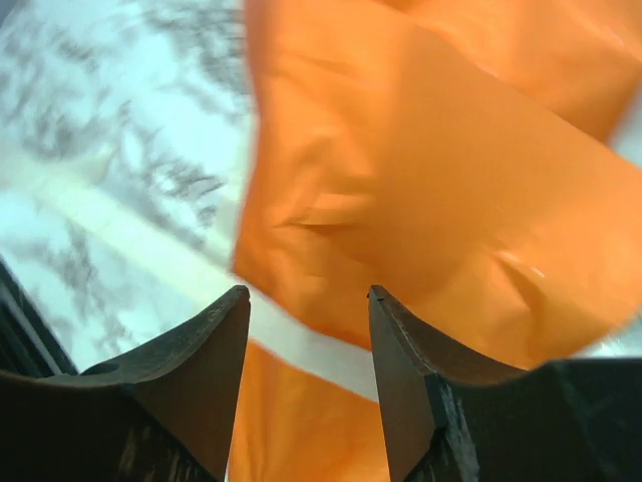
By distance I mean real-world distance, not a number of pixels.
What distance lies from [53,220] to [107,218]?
7.6 cm

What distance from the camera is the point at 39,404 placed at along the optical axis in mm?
44

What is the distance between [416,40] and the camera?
0.609 feet

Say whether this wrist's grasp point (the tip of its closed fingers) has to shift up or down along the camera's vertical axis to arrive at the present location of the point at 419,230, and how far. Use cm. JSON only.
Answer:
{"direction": "up", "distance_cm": 2.6}

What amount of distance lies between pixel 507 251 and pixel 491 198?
26mm

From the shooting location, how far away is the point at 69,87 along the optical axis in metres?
0.412

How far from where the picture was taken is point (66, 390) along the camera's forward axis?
4.4 centimetres

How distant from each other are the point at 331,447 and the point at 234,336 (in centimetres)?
14.4

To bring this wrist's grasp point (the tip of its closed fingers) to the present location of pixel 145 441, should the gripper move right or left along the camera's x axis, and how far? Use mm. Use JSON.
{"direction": "left", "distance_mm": 23}

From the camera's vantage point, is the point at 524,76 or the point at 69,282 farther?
the point at 69,282

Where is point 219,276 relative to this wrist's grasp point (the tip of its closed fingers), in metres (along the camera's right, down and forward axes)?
(-0.079, 0.008, 0.172)

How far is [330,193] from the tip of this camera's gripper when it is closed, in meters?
0.068

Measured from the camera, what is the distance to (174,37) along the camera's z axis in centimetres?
36.8

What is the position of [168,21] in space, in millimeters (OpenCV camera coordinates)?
(-149, -212, 373)

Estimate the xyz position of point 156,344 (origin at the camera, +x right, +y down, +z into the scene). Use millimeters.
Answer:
(-38, 23, 90)

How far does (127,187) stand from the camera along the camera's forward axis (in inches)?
14.46

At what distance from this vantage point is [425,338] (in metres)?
0.092

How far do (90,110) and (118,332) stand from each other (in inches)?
8.91

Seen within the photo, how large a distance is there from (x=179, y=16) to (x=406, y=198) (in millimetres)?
317

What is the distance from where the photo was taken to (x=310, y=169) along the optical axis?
201 millimetres

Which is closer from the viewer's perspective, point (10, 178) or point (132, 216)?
point (132, 216)

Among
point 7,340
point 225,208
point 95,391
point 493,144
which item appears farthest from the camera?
point 7,340

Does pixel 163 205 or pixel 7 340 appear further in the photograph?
pixel 7 340

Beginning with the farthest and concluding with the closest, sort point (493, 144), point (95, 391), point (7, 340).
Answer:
1. point (7, 340)
2. point (493, 144)
3. point (95, 391)

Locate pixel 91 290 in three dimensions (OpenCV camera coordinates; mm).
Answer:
(-220, 45, 369)

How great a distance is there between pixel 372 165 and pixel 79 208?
33.0cm

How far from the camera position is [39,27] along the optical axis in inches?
17.39
